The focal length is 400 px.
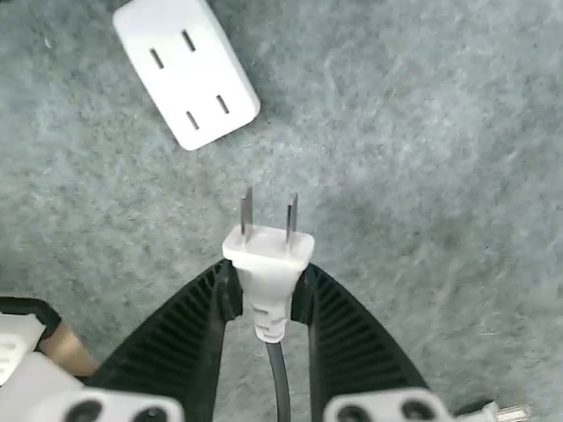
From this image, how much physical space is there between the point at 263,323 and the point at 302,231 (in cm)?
5.9

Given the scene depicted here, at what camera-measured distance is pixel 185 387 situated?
3.20 inches

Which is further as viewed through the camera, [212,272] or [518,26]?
[518,26]

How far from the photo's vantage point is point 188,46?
12.7 cm

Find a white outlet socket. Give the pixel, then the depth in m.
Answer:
(186, 70), 0.130 m

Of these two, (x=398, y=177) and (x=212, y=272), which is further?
(x=398, y=177)

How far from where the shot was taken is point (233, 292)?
114 mm

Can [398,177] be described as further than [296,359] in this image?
No

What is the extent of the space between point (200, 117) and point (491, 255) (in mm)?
144

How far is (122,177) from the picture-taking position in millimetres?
165

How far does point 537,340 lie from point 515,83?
0.135 metres

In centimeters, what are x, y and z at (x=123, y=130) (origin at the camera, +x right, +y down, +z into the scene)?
(-6.6, -3.2, 15.7)

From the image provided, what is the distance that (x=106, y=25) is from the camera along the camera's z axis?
141 mm

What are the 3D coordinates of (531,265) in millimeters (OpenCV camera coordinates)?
(114, 26, 188)

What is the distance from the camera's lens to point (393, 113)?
157mm

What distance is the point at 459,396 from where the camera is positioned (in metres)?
0.224

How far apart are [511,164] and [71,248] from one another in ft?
0.637

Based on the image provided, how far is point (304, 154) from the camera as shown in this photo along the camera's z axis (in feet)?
0.535

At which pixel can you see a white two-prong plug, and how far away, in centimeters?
(268, 254), 11.3 centimeters
